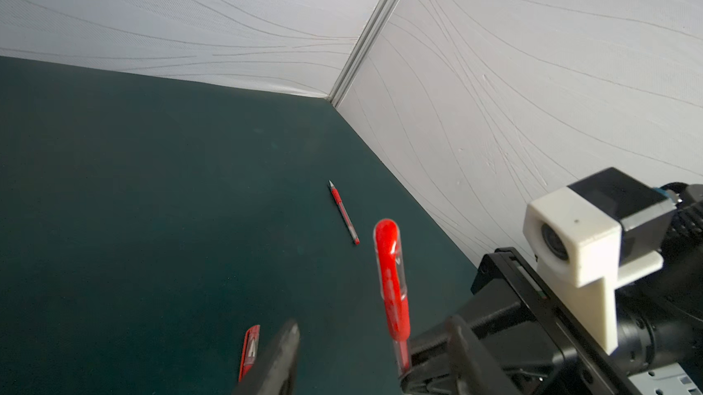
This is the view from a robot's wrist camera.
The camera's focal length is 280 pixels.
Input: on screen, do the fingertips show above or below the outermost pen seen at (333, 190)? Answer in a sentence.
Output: The fingertips appear below the outermost pen seen at (333, 190) in the photo.
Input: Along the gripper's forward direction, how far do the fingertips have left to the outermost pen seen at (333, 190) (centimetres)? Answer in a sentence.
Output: The outermost pen seen at (333, 190) lies ahead of the gripper tips, along the gripper axis, by 39.2 centimetres.
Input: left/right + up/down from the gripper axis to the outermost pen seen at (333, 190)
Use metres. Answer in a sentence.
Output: The sideways and vertical offset from the gripper's axis to the outermost pen seen at (333, 190) is 0.072 metres to the left and 0.163 metres down.
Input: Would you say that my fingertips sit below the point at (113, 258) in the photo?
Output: Yes.
